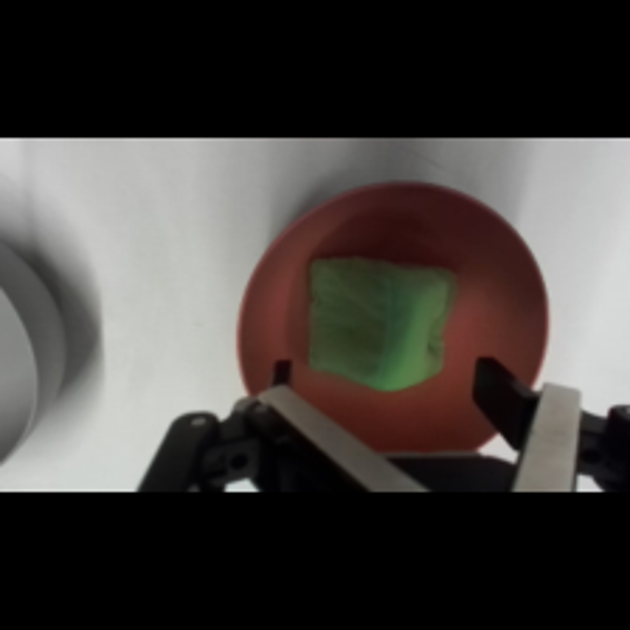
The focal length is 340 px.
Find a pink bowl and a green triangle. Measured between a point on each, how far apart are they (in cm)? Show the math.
Pink bowl: pixel (499, 274), depth ≈ 20.4 cm
Green triangle: pixel (378, 322), depth ≈ 21.1 cm
Gap in the image plane ≈ 7.7 cm
Depth gap = 21.1 - 20.4 = 0.7 cm
Distance = sqrt(gap in the image plane^2 + depth gap^2) = sqrt(7.7^2 + 0.7^2) = 7.7 cm
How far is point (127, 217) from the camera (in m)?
0.223
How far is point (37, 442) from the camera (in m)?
0.269
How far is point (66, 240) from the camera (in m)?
0.226
